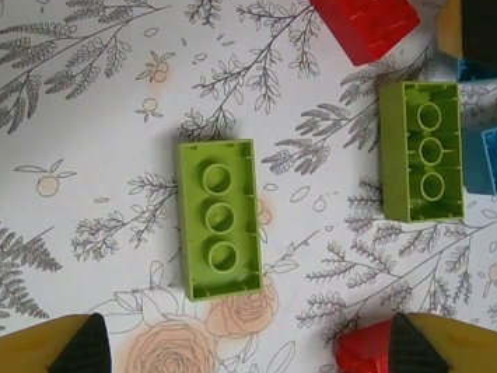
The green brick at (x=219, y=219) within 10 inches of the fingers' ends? yes
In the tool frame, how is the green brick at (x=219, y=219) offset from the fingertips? 0.4 inches left; 2.3 inches down; 4.8 inches forward
